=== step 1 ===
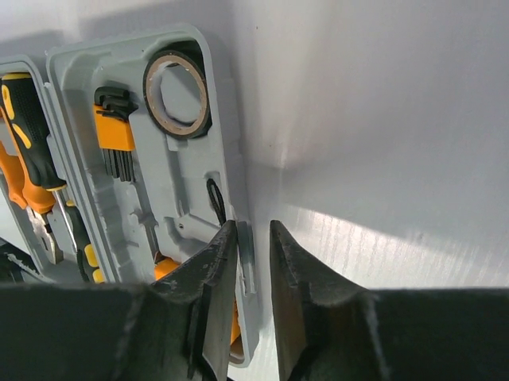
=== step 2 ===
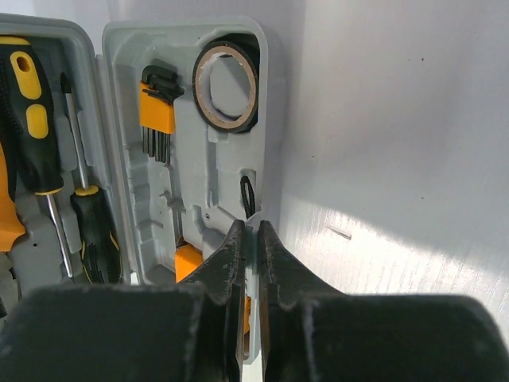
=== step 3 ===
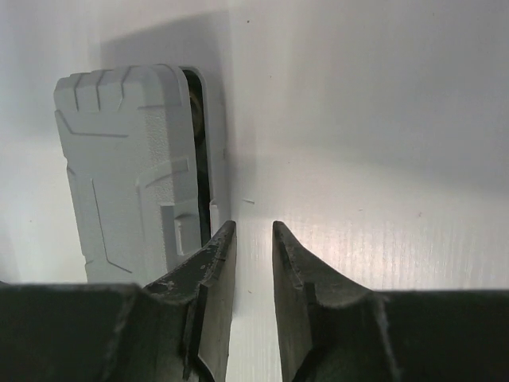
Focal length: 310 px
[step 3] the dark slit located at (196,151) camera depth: 19.8 cm
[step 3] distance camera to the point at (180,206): 18.7 cm
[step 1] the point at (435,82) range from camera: 11.3 cm
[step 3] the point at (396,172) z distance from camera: 16.9 cm
